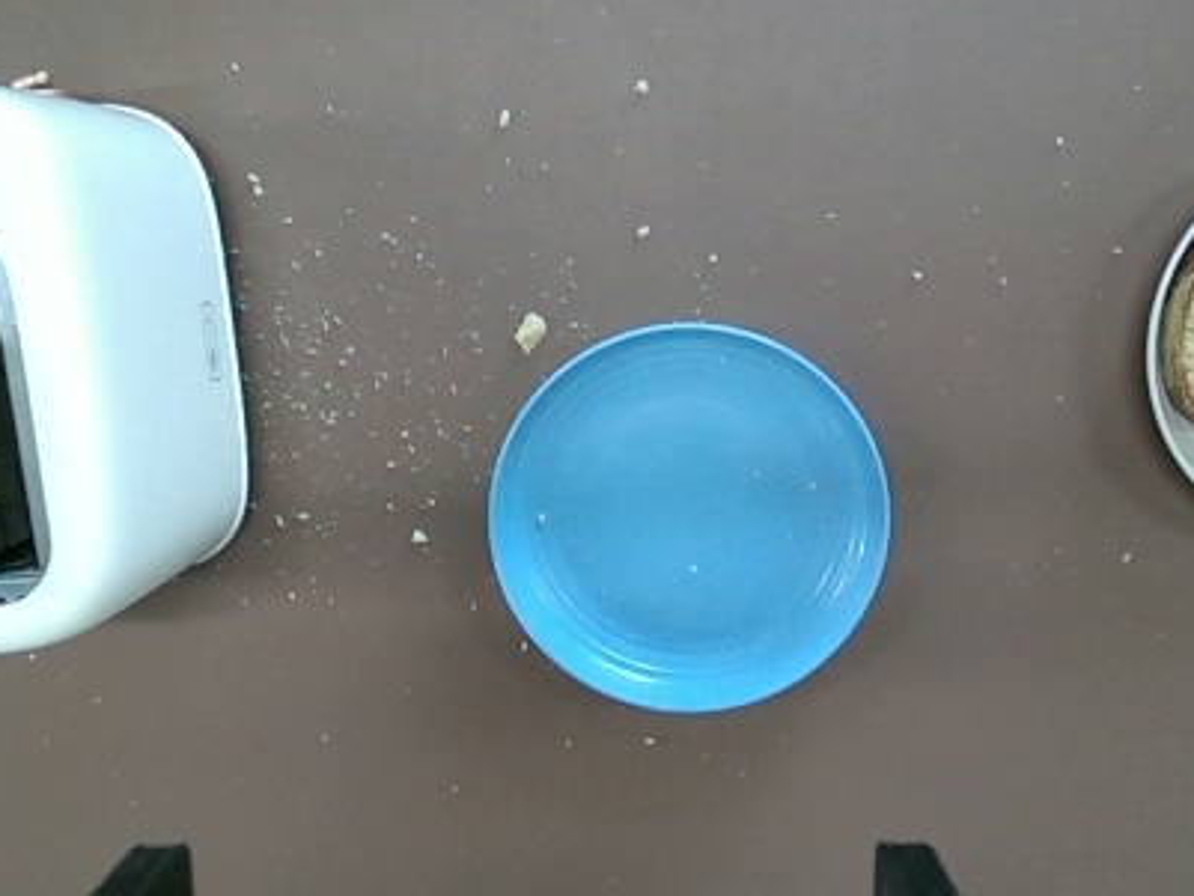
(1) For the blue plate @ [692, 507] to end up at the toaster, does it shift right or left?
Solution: Left.
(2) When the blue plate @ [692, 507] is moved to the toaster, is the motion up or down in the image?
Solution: Up.
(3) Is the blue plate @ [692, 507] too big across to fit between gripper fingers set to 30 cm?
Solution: No.
